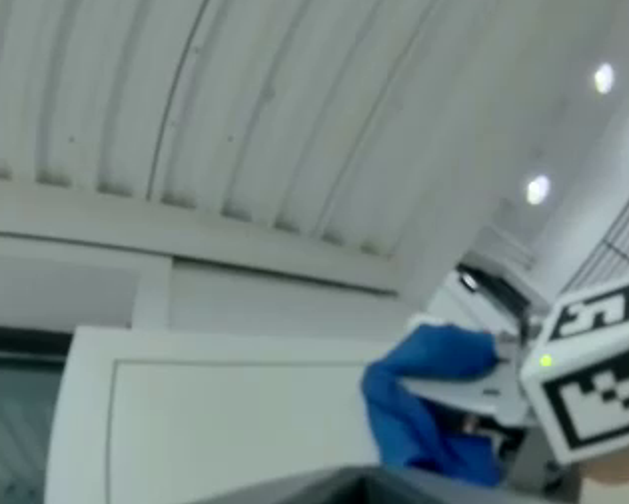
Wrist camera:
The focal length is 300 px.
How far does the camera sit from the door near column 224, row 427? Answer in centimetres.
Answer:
Looks like 16.4cm.
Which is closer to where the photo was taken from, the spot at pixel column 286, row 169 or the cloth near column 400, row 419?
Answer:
Going with the cloth near column 400, row 419.
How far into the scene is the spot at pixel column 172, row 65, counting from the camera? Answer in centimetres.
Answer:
Estimated at 95.3cm.
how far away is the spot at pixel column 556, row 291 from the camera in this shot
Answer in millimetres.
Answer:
5295mm, roughly.
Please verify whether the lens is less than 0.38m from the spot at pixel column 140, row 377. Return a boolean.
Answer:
true
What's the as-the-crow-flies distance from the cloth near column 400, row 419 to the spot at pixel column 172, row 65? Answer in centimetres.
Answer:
About 120.8cm apart.
